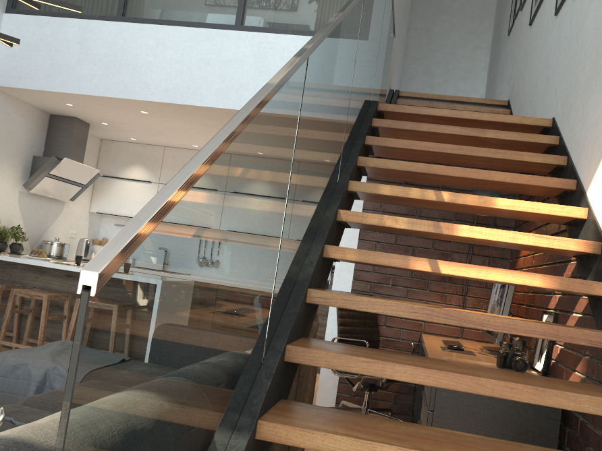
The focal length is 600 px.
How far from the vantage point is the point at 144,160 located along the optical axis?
297 inches

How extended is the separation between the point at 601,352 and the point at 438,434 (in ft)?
3.19

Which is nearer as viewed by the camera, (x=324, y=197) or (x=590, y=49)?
(x=324, y=197)

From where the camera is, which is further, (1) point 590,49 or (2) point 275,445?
(1) point 590,49

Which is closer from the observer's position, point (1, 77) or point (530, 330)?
point (530, 330)

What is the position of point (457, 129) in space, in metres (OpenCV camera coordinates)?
(0.94, -0.58, 3.56)

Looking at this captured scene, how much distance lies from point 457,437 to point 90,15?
17.1 ft

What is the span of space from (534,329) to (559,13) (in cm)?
288

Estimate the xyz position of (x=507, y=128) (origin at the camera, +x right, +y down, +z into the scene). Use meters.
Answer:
(1.35, -0.63, 3.89)

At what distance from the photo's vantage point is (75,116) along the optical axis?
257 inches

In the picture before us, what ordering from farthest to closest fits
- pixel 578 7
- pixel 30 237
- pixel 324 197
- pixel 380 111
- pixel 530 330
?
pixel 30 237 → pixel 380 111 → pixel 578 7 → pixel 324 197 → pixel 530 330

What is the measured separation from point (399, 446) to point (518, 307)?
285cm

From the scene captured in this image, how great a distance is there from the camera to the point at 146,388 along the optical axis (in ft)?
3.13

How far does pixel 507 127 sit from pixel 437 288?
1.46m

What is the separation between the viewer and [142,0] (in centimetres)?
551

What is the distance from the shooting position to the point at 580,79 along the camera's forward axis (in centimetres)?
319

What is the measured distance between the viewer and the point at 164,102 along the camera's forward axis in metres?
5.33

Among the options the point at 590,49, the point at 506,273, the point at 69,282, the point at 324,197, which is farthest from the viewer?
the point at 69,282

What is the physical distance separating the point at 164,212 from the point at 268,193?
655 mm

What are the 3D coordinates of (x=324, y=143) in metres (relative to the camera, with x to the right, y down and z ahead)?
(0.09, -0.32, 2.33)

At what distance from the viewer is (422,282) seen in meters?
4.78

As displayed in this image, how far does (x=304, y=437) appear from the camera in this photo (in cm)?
155

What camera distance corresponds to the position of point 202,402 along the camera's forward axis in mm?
1242
